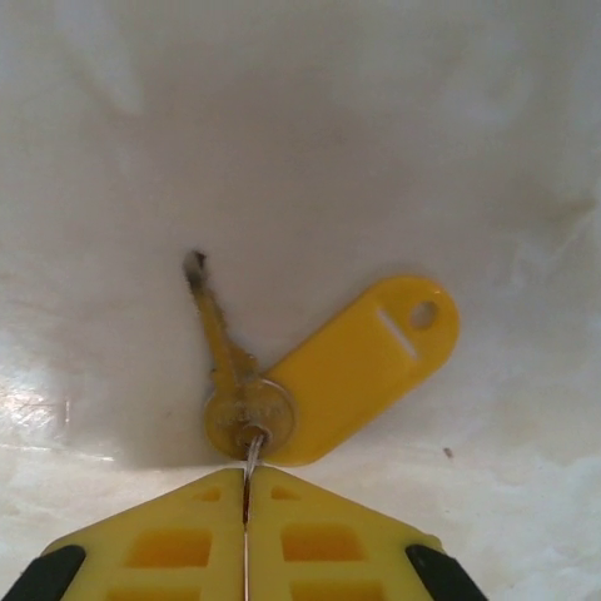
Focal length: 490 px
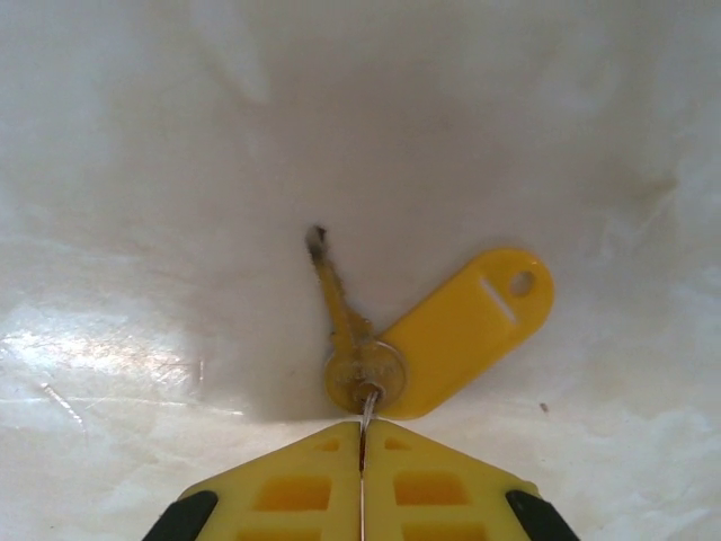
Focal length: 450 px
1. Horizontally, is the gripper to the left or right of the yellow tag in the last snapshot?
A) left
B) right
A)
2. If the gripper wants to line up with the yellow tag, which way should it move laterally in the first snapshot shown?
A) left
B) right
B)
